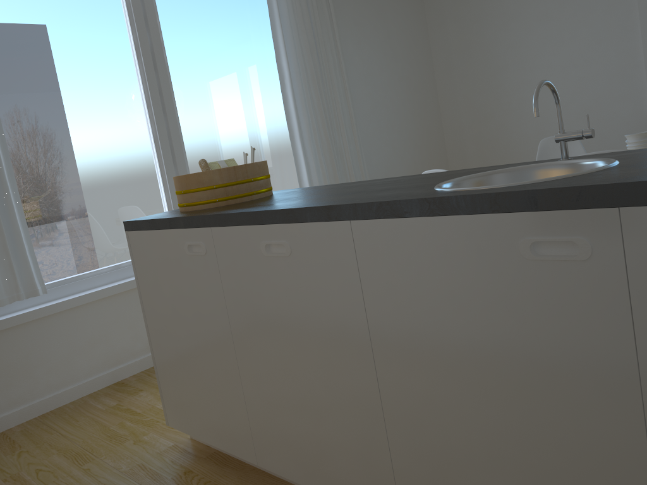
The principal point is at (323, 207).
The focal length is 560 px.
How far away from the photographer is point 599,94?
4607 millimetres

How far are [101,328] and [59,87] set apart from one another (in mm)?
1371

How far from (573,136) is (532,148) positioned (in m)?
3.86

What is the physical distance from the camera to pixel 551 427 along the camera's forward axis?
1080 millimetres

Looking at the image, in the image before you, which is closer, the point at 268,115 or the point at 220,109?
the point at 220,109

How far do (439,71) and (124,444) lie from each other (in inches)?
176

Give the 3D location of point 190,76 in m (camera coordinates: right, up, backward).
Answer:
(-0.89, 0.88, -3.74)

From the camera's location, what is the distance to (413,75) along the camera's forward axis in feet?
17.6

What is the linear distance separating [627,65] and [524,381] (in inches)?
163

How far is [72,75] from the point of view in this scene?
319 centimetres

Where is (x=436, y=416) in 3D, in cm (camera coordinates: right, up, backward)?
(26, -48, -128)

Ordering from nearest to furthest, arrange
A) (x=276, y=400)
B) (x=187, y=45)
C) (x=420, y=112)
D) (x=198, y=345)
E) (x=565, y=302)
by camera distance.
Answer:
(x=565, y=302), (x=276, y=400), (x=198, y=345), (x=187, y=45), (x=420, y=112)

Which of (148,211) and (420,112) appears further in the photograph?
(420,112)

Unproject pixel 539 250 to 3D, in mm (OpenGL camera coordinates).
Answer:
(403, -81, -1044)

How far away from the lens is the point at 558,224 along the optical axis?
3.26ft

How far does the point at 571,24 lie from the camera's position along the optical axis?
4.66m

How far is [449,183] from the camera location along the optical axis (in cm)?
142

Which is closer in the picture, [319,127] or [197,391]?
[197,391]

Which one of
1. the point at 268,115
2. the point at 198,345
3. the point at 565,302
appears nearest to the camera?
the point at 565,302

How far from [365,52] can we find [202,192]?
10.6 feet

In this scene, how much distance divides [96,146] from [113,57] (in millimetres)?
560

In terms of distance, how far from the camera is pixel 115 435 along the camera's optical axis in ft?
8.19

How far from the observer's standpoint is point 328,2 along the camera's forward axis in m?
4.51
